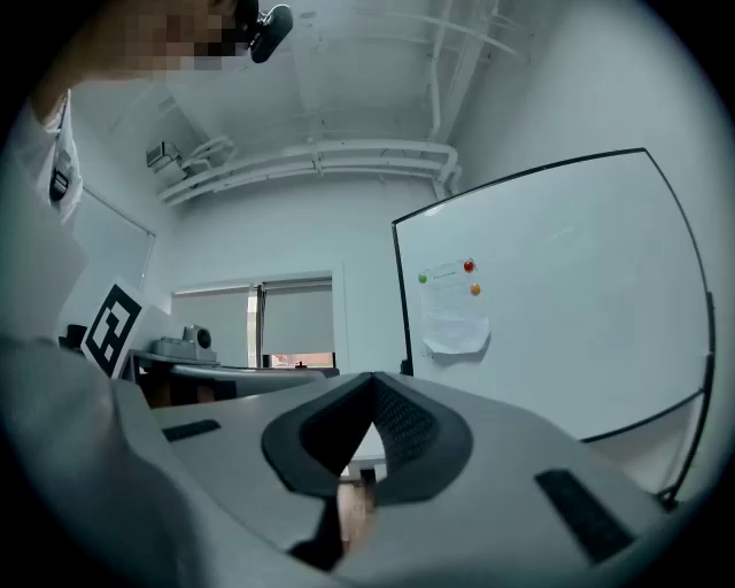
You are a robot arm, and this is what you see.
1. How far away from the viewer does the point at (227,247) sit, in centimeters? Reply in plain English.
In this image, the depth of the point at (227,247) is roughly 148cm.
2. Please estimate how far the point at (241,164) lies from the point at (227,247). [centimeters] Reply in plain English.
The actual distance between the point at (241,164) and the point at (227,247) is close to 85cm.
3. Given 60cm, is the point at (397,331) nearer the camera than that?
no
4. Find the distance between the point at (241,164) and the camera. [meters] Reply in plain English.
Seen from the camera, the point at (241,164) lies at a depth of 1.24m.
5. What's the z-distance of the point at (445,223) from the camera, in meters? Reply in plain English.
The estimated depth of the point at (445,223) from the camera is 0.58m.
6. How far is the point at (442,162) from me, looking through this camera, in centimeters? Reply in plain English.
The camera is separated from the point at (442,162) by 142cm.
